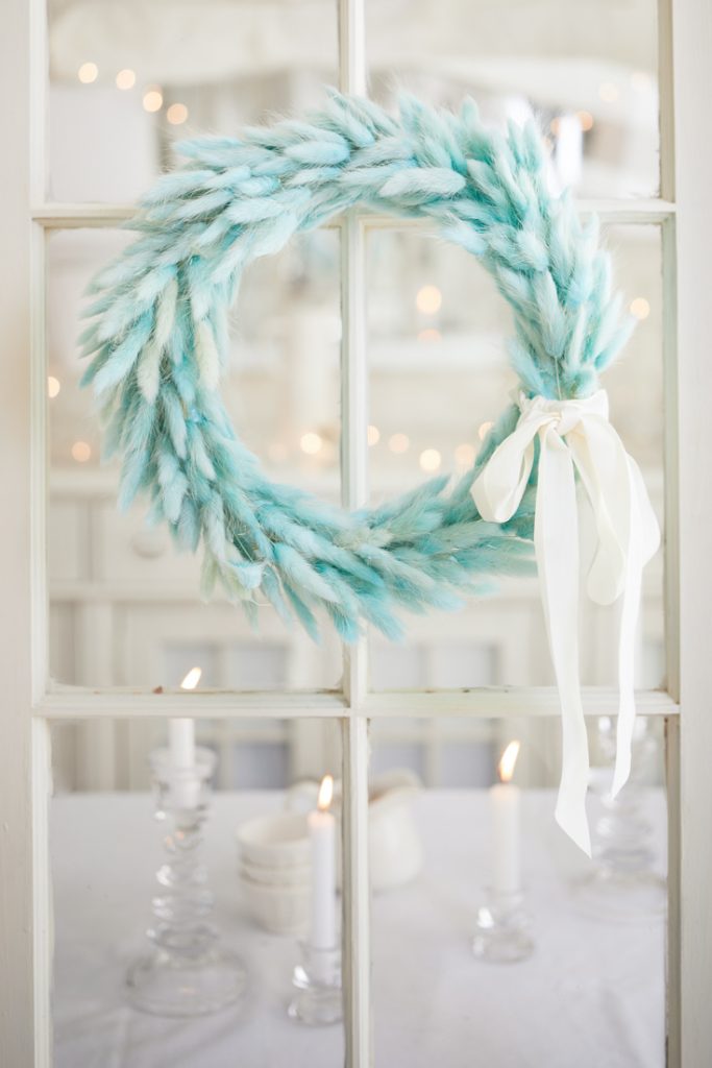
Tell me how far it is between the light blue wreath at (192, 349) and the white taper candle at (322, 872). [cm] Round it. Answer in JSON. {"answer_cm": 44}
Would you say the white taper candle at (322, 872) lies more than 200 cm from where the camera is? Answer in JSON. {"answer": false}
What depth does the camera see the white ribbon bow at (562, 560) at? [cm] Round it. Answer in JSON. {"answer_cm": 98}
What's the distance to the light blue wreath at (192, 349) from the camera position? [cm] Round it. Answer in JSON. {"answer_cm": 99}
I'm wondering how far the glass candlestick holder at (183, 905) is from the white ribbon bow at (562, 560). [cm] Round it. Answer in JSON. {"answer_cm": 46}
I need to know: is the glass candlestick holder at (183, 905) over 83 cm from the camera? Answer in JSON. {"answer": true}
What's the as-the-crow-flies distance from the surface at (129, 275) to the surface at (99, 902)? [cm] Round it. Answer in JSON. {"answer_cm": 61}
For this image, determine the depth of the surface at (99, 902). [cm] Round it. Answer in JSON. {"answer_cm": 131}
